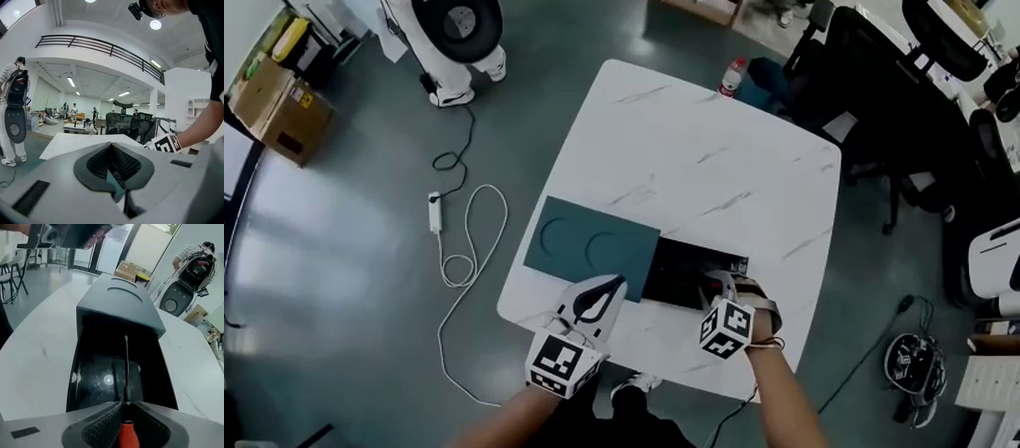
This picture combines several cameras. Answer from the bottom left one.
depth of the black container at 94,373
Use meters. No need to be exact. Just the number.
0.15
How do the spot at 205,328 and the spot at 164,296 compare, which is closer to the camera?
spot at 164,296
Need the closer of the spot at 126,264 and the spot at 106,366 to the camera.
spot at 106,366
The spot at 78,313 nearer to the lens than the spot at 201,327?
yes
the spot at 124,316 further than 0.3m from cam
no
